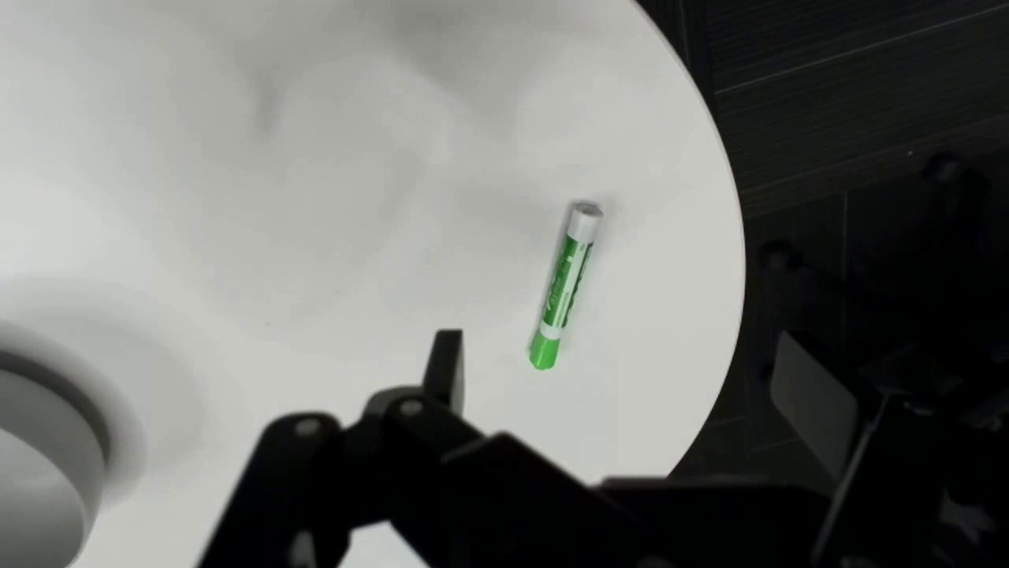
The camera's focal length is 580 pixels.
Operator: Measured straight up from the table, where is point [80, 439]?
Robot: Its height is 41 mm.
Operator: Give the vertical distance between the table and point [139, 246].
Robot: Its height is 0 mm.
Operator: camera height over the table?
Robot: It's 326 mm up.
